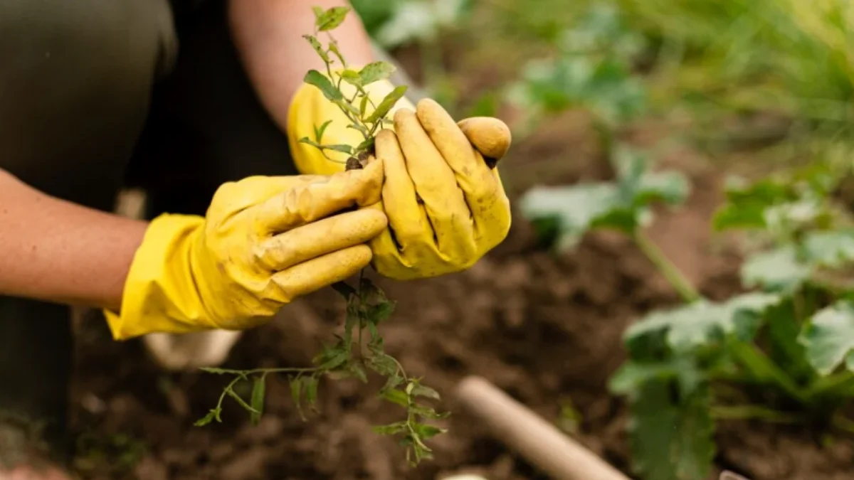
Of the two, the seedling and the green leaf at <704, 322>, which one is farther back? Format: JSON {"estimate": "green leaf"}
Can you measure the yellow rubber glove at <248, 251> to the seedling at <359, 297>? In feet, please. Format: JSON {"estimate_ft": 0.3}
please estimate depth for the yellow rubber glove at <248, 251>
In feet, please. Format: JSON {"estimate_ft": 3.3}
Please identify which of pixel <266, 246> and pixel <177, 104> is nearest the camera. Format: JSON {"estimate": "pixel <266, 246>"}
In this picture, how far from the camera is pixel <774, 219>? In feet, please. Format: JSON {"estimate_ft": 4.5}
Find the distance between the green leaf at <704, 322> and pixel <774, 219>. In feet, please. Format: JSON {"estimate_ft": 0.6}
